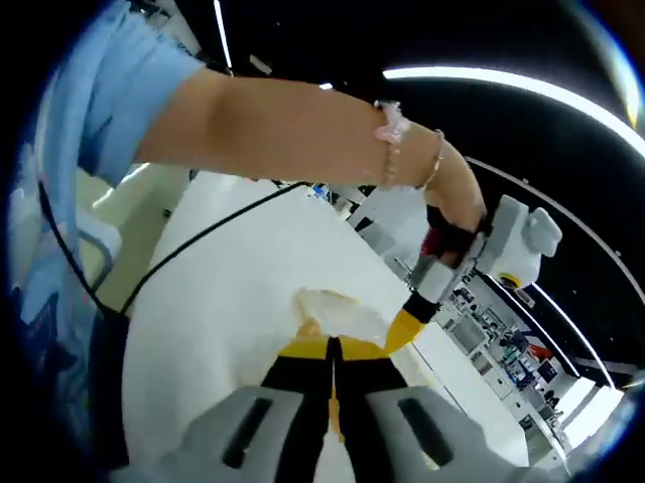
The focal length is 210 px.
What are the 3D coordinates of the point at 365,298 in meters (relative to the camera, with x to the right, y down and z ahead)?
(0.053, 0.094, 0.358)

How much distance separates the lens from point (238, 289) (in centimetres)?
15.0

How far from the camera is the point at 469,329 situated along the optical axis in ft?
6.234

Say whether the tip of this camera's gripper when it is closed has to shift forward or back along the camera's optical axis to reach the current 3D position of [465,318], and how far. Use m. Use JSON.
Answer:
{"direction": "forward", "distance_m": 1.865}

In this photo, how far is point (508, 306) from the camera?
3146mm

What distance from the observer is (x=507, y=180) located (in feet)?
7.309

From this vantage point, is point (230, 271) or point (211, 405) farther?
point (230, 271)

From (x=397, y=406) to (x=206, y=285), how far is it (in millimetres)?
136

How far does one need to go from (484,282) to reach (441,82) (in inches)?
151.26

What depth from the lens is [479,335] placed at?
177.4cm

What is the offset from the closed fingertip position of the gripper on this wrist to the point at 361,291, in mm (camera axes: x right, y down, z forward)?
(37, 30, 248)

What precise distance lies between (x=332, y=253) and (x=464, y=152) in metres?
3.319

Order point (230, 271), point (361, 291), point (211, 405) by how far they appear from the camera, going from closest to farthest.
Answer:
point (211, 405)
point (230, 271)
point (361, 291)

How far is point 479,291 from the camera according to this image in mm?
3635

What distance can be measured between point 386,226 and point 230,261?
3162 mm

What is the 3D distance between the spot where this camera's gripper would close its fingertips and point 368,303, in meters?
0.226

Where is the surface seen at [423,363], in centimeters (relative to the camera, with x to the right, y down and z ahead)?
(14.3, 19.3, 28.1)

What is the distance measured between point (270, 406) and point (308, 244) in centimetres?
34.3

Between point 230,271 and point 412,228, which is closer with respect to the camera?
point 230,271

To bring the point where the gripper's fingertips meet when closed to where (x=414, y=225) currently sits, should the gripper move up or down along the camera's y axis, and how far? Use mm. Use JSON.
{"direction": "up", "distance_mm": 330}

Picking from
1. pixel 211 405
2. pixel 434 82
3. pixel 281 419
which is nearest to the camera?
pixel 281 419

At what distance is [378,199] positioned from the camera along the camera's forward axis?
358.3 centimetres

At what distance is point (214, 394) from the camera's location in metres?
0.071

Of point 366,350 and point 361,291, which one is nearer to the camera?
point 366,350

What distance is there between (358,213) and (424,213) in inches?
47.28

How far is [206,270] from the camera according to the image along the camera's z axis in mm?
138

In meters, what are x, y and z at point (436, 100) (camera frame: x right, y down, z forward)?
(1.385, -1.959, 2.144)
